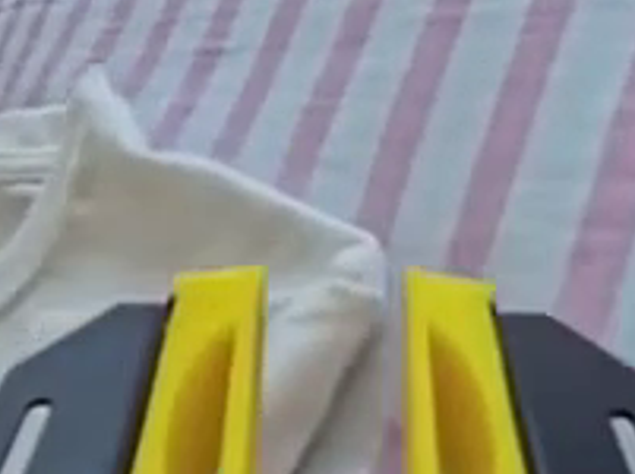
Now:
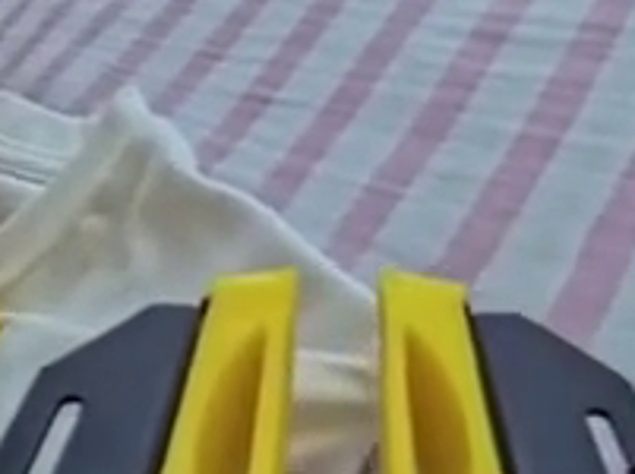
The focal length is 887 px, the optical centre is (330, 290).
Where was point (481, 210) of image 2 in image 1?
[403, 101]
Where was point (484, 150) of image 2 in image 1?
[399, 43]
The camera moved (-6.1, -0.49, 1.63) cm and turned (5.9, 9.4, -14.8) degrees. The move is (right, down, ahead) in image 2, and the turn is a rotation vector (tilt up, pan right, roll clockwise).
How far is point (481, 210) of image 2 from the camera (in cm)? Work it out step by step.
Match in image 1: (403, 101)
Lens distortion: small
Without the rotation = (403, 101) rotated by (-5.9, -9.4, 14.8) degrees = (292, 200)
Parallax in x = 292 - 481 = -189 px
Pixels from centre = 292 - 330 = -38 px
Depth = (focal length * move right - pixels from centre * move ahead) / parallax = (887 * (-6.1) - (-38) * 1.63) / (-189) = (-5410.7 - (-61.94)) / (-189) = -5348.76 / (-189) = 28.3 cm
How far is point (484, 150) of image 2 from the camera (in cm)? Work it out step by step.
Match in image 1: (399, 43)
Lens distortion: small
Without the rotation = (399, 43) rotated by (-5.9, -9.4, 14.8) degrees = (302, 146)
Parallax in x = 302 - 484 = -182 px
Pixels from centre = 302 - 330 = -28 px
Depth = (focal length * move right - pixels from centre * move ahead) / parallax = (887 * (-6.1) - (-28) * 1.63) / (-182) = (-5410.7 - (-45.64)) / (-182) = -5365.06 / (-182) = 29.5 cm
